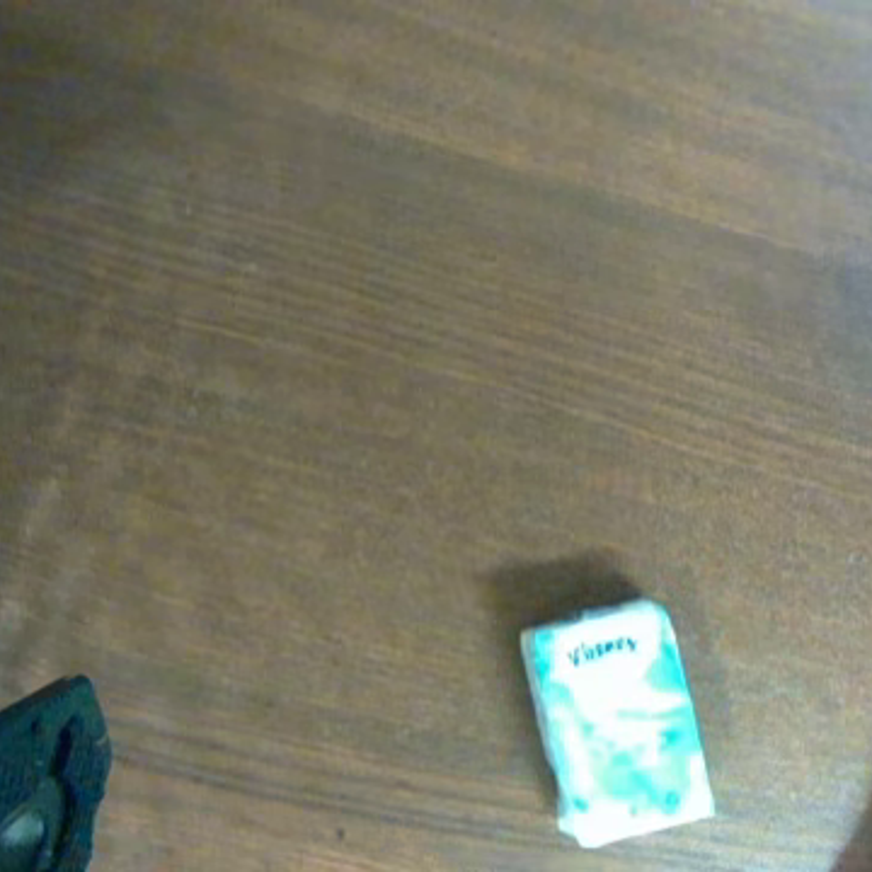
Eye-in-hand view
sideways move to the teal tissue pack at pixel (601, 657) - 36 millimeters right.
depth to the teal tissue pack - 280 millimeters.
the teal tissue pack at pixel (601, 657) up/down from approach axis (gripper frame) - 121 millimeters down.
